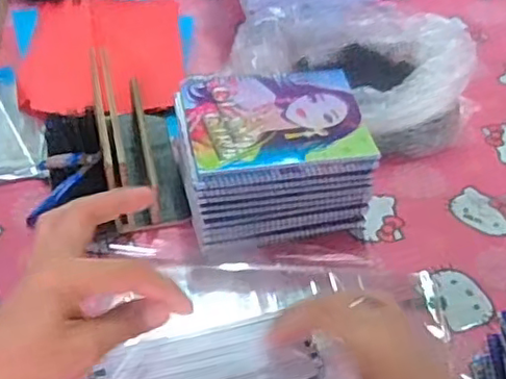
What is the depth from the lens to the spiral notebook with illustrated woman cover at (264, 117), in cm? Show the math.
Edge pixels: (179, 127), (361, 117)
Real size across the line of sight ≈ 20.4 cm
Size in the image = sqrt((361 - 179)^2 + (127 - 117)^2) = 182 px
Focal length ≈ 650 px
Distance from the camera = focal length * real size / size in the image = 650 * 20.4 / 182 = 72.9 cm
